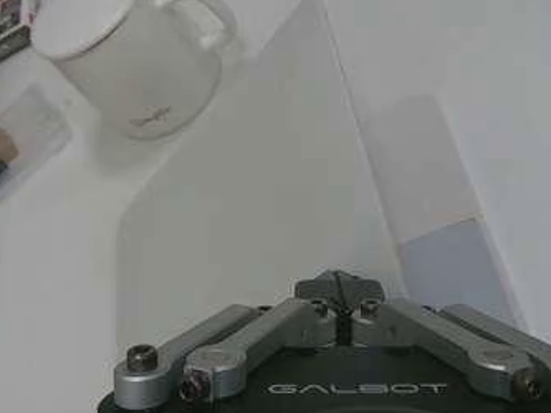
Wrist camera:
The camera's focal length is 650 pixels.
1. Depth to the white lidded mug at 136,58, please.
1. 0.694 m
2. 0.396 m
2
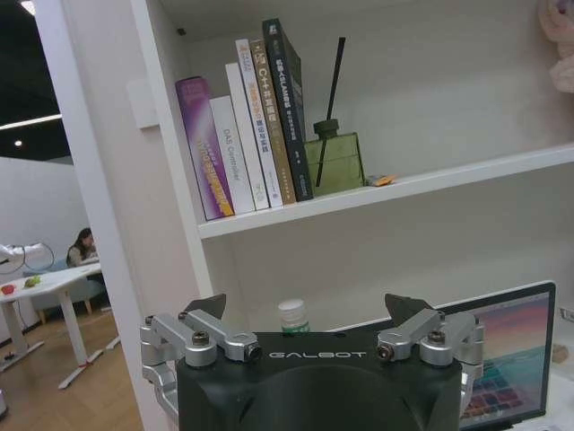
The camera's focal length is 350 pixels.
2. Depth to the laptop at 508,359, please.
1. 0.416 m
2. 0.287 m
1
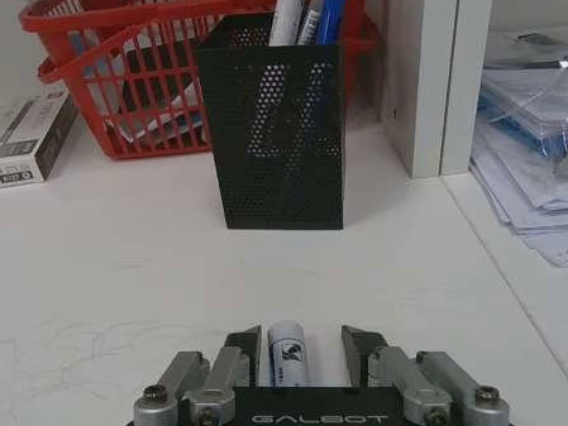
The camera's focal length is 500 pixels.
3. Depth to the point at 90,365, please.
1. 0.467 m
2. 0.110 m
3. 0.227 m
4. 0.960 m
3
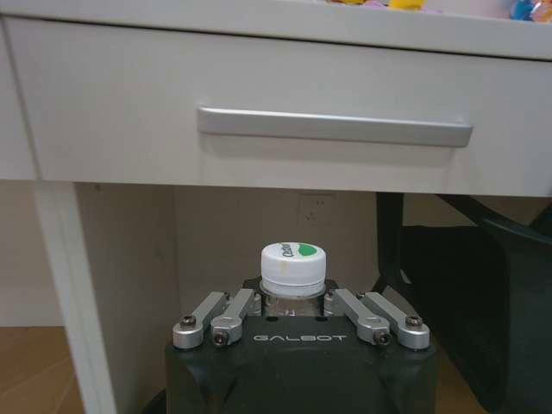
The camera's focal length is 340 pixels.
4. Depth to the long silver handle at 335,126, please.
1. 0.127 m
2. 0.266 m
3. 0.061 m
2
